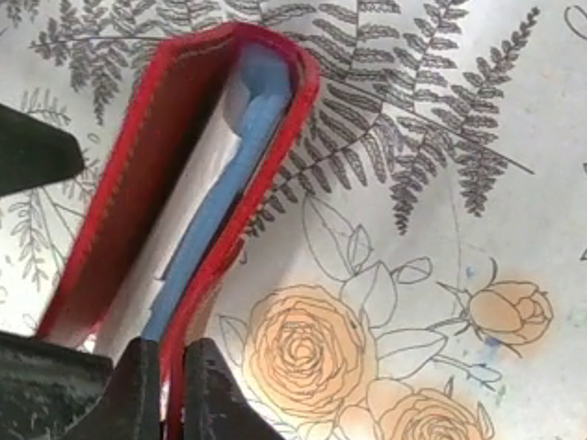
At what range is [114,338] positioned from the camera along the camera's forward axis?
18.5 centimetres

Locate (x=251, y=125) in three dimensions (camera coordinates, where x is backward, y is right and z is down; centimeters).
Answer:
(-16.3, -0.9, -1.9)

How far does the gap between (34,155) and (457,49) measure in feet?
0.39

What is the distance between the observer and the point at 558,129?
7.70 inches

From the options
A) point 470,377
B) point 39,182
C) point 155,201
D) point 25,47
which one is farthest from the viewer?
point 25,47

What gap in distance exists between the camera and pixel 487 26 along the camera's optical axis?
201 mm

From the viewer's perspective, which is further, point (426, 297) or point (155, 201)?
point (426, 297)

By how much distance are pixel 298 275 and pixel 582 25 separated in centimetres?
9.3

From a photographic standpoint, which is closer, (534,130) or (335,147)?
(534,130)

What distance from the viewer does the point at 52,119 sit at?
0.26 meters

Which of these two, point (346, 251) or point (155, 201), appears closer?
point (155, 201)

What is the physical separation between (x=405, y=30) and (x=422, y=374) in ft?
0.29

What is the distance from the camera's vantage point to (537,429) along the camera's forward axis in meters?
0.20

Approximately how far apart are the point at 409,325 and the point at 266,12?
9.4 centimetres

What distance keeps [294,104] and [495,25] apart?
0.06 m

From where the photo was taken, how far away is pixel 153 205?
0.605ft

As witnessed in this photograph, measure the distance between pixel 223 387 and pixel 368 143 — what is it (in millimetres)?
114

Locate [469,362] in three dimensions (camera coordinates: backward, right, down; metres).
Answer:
(-0.209, 0.043, 0.036)

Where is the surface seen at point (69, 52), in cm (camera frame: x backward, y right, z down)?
(-25.8, -7.3, -5.5)

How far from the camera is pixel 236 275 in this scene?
0.776ft

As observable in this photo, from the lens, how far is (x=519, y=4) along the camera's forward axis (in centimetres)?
19.8

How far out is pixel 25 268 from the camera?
0.27m

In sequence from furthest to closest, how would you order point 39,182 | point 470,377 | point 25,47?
point 25,47 > point 39,182 > point 470,377
